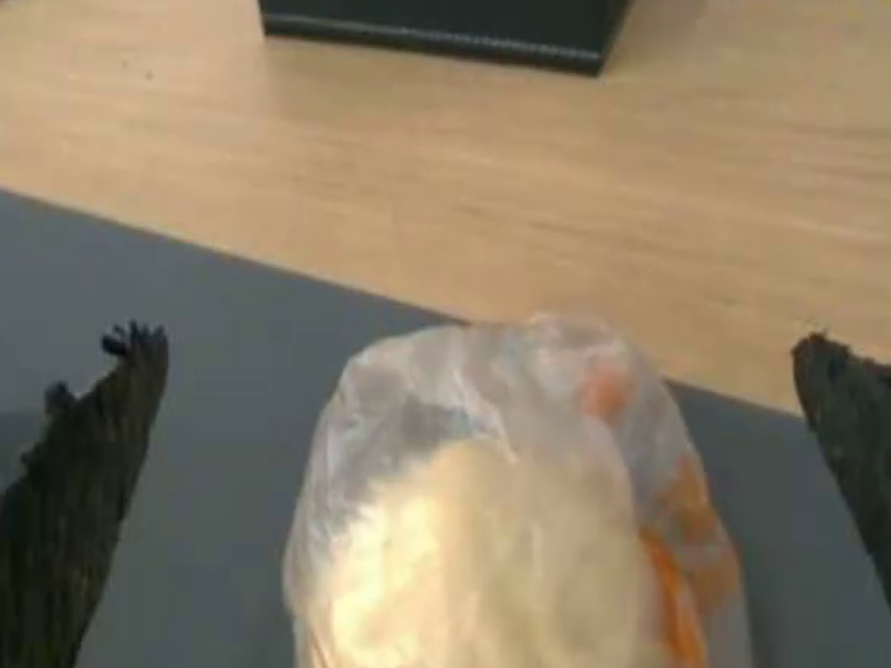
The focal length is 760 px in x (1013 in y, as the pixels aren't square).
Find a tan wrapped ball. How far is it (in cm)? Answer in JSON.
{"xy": [519, 606], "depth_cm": 13.7}
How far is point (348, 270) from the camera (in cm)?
30.1
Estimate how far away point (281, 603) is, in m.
0.208
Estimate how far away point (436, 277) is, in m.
0.290
